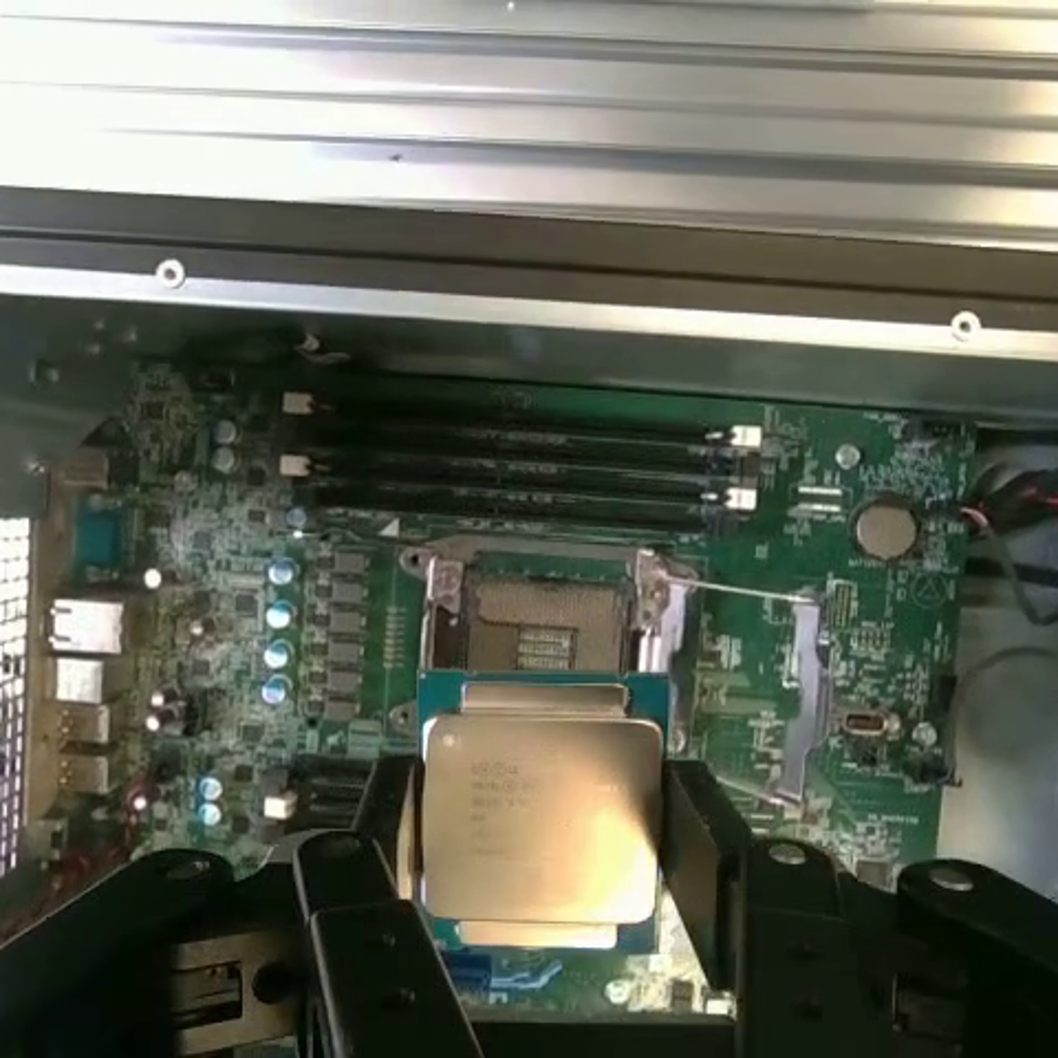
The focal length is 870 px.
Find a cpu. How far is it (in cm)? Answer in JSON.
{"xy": [541, 823], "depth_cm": 14.1}
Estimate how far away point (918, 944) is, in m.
0.094
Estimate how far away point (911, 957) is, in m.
0.094
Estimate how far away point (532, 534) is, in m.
0.303
